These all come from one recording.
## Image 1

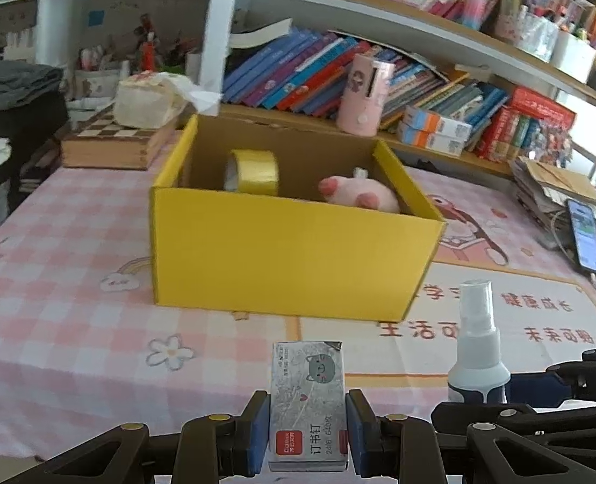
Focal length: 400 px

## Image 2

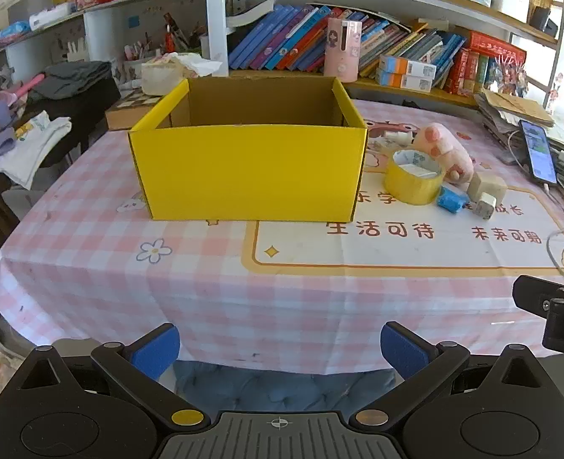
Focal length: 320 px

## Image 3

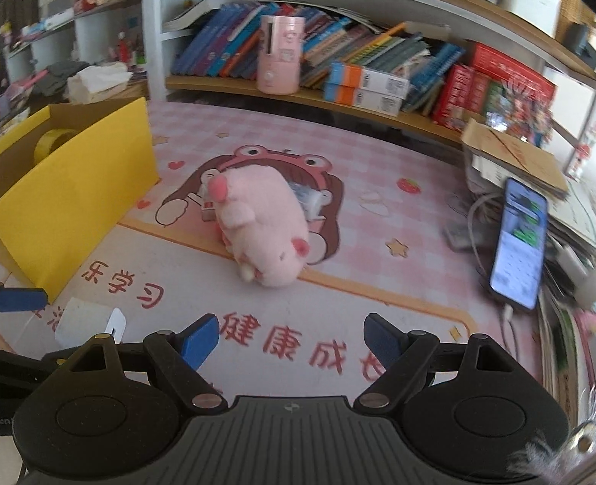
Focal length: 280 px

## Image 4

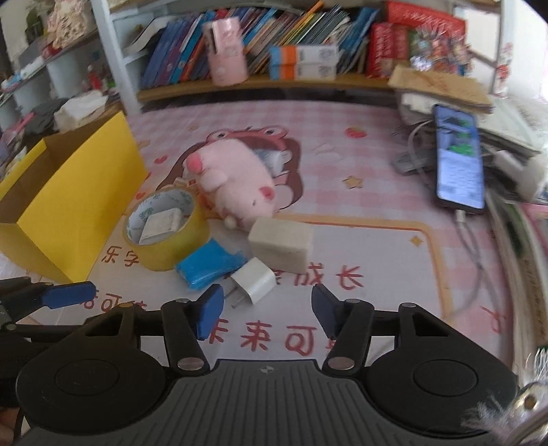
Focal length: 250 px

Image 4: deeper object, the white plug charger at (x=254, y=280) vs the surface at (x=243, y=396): the white plug charger at (x=254, y=280)
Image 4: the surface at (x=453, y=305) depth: 0.187m
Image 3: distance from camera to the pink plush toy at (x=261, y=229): 0.216m
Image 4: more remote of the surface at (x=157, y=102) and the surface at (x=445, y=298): the surface at (x=157, y=102)
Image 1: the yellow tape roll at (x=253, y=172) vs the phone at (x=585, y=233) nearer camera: the yellow tape roll
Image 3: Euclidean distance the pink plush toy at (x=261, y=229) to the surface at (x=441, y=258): 0.208m
